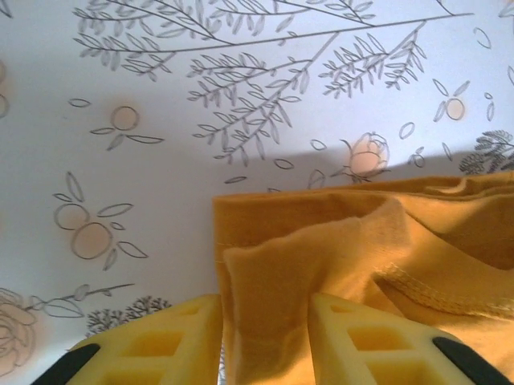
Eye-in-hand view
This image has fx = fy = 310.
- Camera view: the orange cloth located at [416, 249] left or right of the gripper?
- Right
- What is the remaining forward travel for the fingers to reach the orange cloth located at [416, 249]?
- 2.1 centimetres
